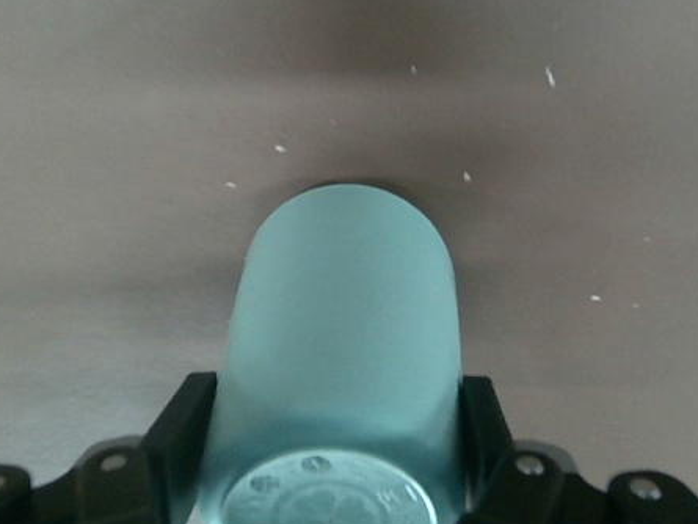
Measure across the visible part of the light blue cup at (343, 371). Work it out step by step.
True size ~ 5.9 cm
Edges: (221, 371), (460, 371)
Apparent size = 460 - 221 = 239 px
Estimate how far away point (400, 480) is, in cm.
12.4
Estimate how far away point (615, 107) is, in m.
0.18
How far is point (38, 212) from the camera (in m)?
0.19
